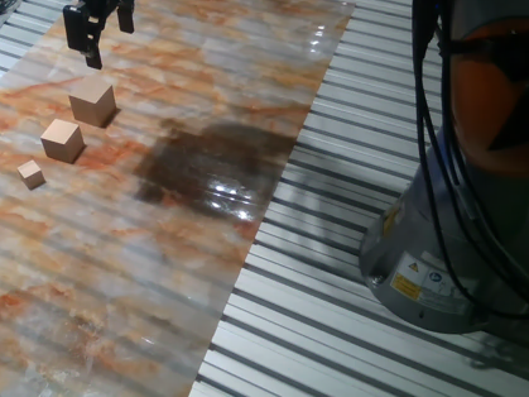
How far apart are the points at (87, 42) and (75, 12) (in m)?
0.044
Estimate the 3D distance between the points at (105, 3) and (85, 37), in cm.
5.3
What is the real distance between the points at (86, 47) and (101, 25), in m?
0.036
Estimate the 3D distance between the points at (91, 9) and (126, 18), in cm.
10.6
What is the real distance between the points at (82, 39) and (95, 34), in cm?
2.7
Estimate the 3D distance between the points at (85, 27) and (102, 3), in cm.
4.5
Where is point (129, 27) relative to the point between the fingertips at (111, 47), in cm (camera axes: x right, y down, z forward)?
2.4, -3.3, 1.6
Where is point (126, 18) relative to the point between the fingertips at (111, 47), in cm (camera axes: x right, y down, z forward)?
2.1, -4.3, 0.6
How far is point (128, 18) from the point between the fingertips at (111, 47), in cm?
4.9
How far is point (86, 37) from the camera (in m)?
0.744
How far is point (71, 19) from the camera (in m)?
0.730
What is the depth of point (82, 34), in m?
0.736
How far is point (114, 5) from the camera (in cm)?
78.5
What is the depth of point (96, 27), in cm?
76.0
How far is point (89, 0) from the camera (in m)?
0.735
